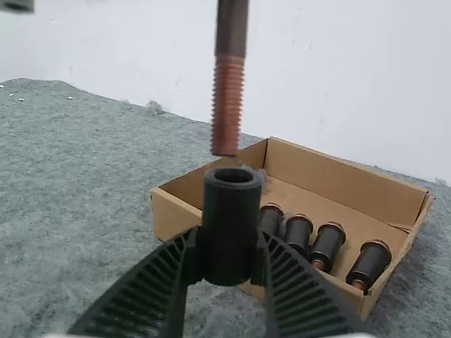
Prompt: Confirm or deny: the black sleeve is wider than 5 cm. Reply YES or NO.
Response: NO

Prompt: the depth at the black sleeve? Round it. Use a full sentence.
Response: In this image, the depth of the black sleeve is roughly 11 cm.

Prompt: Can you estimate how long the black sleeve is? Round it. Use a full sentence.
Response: The span of the black sleeve along its longest direction is 4 cm.

